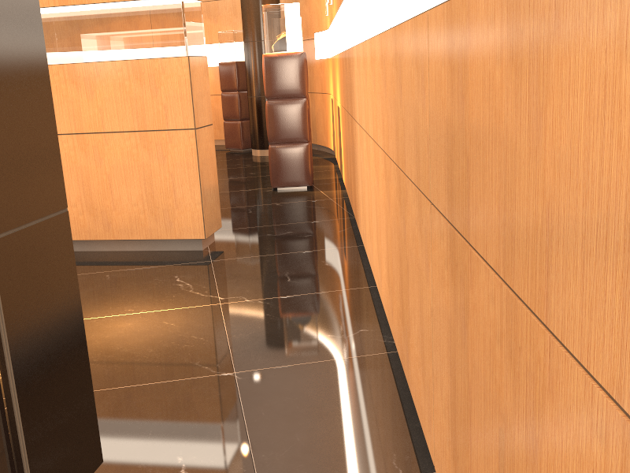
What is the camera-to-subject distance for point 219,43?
38.8 feet

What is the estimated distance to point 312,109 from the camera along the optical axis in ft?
37.6

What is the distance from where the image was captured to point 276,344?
11.4 feet

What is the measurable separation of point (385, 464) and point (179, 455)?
73 cm

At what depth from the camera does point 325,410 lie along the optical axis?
9.07 ft

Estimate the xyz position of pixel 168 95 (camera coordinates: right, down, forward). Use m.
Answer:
(-1.06, -1.02, 5.09)

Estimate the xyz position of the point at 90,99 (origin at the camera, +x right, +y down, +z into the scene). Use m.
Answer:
(-1.67, -1.02, 5.20)

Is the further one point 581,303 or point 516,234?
point 516,234

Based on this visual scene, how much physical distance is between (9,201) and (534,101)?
1434mm

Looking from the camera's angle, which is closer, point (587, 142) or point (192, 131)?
point (587, 142)

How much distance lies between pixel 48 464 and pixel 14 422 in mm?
214

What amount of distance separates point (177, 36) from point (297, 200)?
261 cm

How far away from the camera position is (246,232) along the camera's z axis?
589 centimetres

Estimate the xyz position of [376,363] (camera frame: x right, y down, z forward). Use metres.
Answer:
(0.28, 0.58, 3.17)

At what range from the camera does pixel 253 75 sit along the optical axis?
10.9m

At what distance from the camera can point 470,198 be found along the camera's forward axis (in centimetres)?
145

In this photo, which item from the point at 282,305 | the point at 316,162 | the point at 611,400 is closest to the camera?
the point at 611,400

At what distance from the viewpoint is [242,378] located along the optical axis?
309cm

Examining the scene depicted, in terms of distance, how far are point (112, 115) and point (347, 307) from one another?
2.48 m

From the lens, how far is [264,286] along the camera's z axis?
4399 mm

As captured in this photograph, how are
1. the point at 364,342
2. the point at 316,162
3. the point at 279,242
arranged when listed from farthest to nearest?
1. the point at 316,162
2. the point at 279,242
3. the point at 364,342

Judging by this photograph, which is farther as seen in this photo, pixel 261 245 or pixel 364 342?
pixel 261 245

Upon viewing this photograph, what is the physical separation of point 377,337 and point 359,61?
182 cm
